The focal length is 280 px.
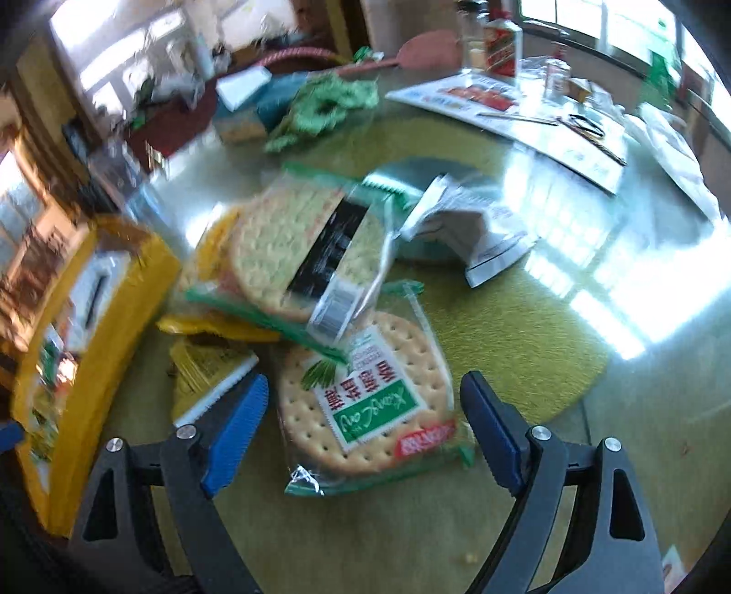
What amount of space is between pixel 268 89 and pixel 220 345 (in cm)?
35.1

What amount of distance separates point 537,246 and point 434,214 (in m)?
0.077

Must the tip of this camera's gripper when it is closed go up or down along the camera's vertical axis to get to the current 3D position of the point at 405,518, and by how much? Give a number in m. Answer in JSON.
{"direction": "down", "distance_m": 0.076}

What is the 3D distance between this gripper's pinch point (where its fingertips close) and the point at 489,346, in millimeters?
66

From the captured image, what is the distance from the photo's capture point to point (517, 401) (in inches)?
4.59

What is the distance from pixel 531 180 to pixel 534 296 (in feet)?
0.386

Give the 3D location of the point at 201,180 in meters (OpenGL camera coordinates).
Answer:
(-0.197, 0.148, -0.281)

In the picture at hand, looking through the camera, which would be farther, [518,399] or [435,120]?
[435,120]

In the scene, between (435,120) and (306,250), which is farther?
(435,120)

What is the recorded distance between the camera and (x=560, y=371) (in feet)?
0.390

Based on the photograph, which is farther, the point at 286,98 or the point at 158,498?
the point at 286,98

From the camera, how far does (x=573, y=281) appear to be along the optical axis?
0.142 metres

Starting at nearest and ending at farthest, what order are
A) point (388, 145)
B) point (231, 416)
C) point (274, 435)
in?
point (231, 416) < point (274, 435) < point (388, 145)

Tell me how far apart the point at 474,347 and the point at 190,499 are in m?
0.134

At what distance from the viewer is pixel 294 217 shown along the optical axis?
0.125 m

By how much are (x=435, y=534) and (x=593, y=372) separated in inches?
4.81

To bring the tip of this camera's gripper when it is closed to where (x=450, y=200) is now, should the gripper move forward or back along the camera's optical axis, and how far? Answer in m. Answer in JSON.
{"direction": "forward", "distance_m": 0.022}

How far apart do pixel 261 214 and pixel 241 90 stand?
0.302 meters

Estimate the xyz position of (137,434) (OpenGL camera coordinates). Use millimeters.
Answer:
(-185, -109, -156)

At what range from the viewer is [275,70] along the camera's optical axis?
957 mm

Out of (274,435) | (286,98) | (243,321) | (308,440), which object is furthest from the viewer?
(286,98)

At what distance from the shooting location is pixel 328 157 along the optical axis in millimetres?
246

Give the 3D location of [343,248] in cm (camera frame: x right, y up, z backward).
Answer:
(-0.8, 2.3, -12.2)

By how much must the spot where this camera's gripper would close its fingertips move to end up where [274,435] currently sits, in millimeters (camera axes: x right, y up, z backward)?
(-53, -43, -19)

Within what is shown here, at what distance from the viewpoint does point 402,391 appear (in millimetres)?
107

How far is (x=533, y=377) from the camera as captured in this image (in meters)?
0.121

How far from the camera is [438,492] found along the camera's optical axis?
0.117m
